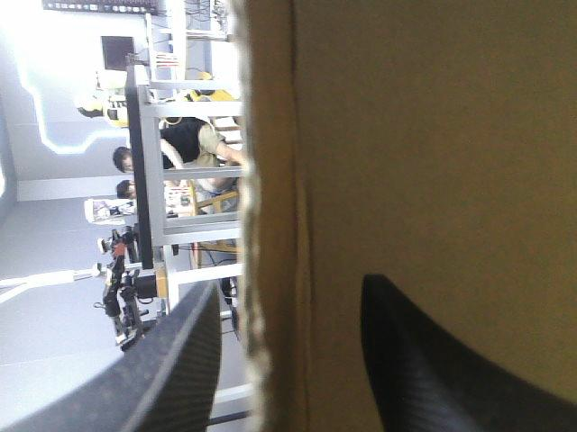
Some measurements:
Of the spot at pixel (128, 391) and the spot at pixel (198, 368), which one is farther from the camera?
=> The spot at pixel (198, 368).
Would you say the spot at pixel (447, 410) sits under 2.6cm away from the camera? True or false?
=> False.
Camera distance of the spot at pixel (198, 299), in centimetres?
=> 10.3cm.
